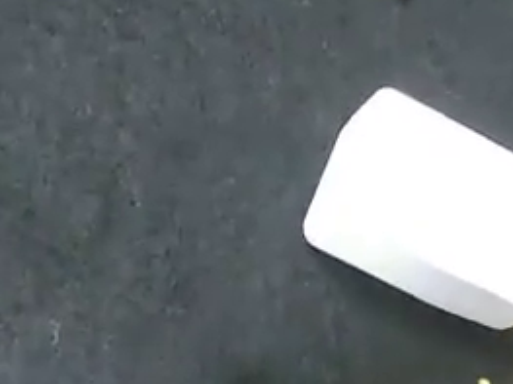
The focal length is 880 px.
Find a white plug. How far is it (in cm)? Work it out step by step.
Position in the image: (424, 205)
Endpoints: (417, 297), (495, 142)
Size in pixels = sqrt((495 - 417)**2 + (297 - 142)**2) = 174 px
Actual size ~ 3.4 cm
Depth = focal length * actual size / size in pixels = 880 * 3.4 / 174 = 17.2 cm
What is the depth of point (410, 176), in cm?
16.7
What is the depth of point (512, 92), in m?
0.204
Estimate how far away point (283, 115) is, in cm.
18.8
